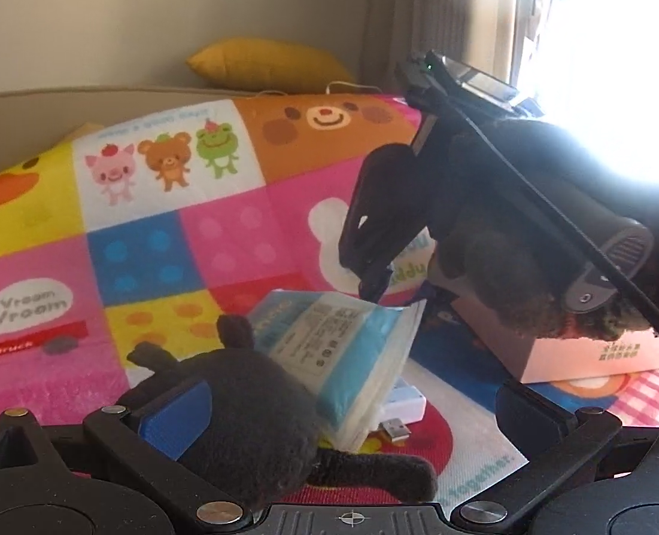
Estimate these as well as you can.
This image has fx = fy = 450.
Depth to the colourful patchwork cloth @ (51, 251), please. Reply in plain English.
It's roughly 363 mm from the lens.
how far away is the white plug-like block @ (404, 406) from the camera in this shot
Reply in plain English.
Its depth is about 236 mm.
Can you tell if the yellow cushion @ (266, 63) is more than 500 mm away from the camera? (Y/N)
Y
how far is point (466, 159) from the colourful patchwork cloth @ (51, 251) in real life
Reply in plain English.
I'd say 369 mm.
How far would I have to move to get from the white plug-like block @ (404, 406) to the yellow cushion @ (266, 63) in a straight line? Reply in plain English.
That's roughly 925 mm.
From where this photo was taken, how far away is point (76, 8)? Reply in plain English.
That's 967 mm.
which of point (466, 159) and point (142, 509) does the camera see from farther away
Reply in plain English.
Point (466, 159), I'd say.
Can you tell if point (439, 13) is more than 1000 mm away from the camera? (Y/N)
N
